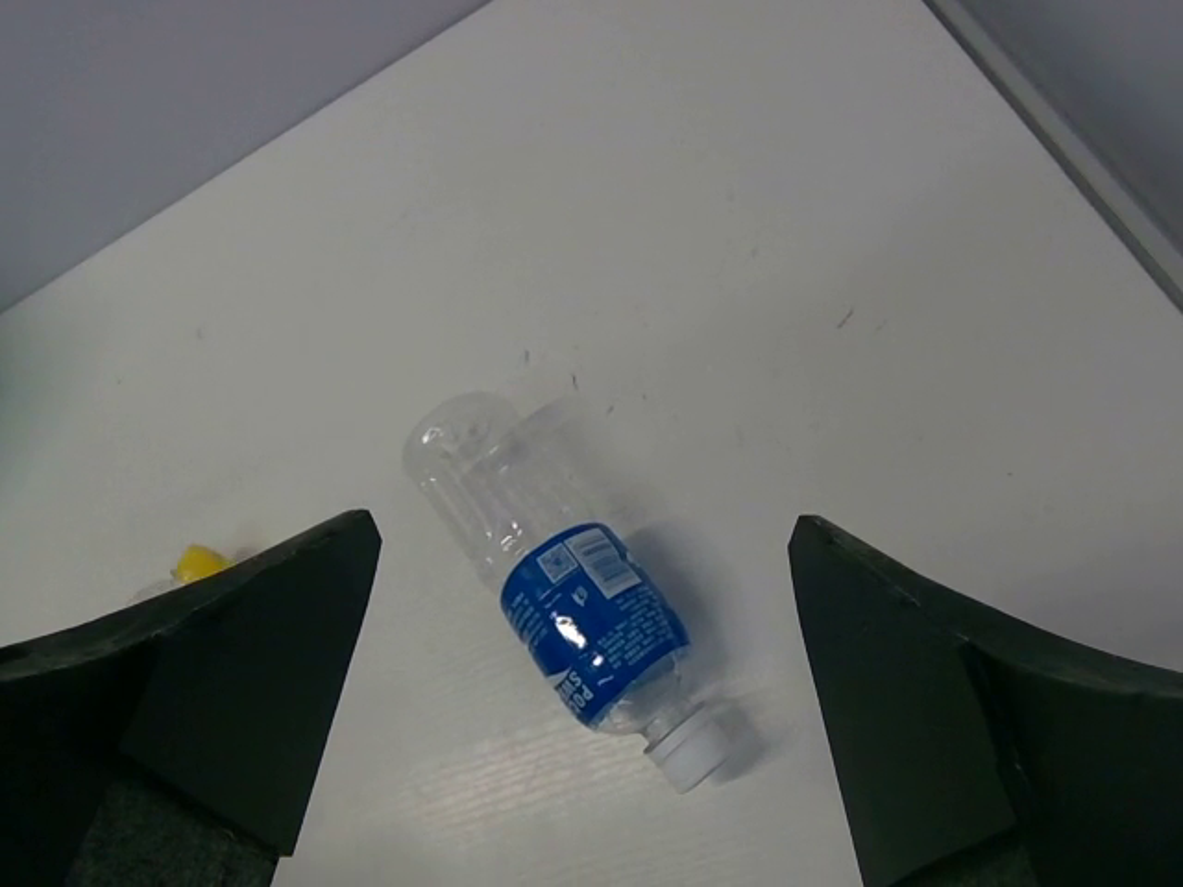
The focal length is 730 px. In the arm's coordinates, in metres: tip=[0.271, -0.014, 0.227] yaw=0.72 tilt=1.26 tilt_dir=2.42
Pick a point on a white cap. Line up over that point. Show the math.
White cap: pixel (692, 749)
Where the gripper would land: (768, 632)
Gap right in the image ≈ -0.027 m
Gap up in the image ≈ -0.049 m
Image right, in the arm's axes = (cos(yaw), sin(yaw)) = (cos(0.72), sin(0.72)) = (0.752, 0.659)
Image up, in the arm's axes = (-sin(yaw), cos(yaw)) = (-0.659, 0.752)
Move = gap right * image right + gap up * image up = -0.027 * (0.752, 0.659) + (-0.049) * (-0.659, 0.752) = (0.012, -0.055) m
Goal = tip + move = (0.271, -0.014) + (0.012, -0.055) = (0.283, -0.069) m
Distance to move = sqrt(0.012^2 + (-0.055)^2) = 0.056 m
Already lined up (within 0.02 m)? 0.056 >= 0.02, so no
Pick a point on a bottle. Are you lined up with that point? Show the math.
Bottle: pixel (601, 632)
Where the gripper would land: (768, 632)
Gap right in the image ≈ -0.057 m
Gap up in the image ≈ -0.004 m
Image right, in the arm's axes = (cos(yaw), sin(yaw)) = (cos(0.72), sin(0.72)) = (0.752, 0.659)
Image up, in the arm's axes = (-sin(yaw), cos(yaw)) = (-0.659, 0.752)
Move = gap right * image right + gap up * image up = -0.057 * (0.752, 0.659) + (-0.004) * (-0.659, 0.752) = (-0.040, -0.041) m
Goal = tip + move = (0.271, -0.014) + (-0.040, -0.041) = (0.231, -0.055) m
Distance to move = sqrt((-0.040)^2 + (-0.041)^2) = 0.057 m
Lined up (within 0.02 m)? 0.057 >= 0.02, so no
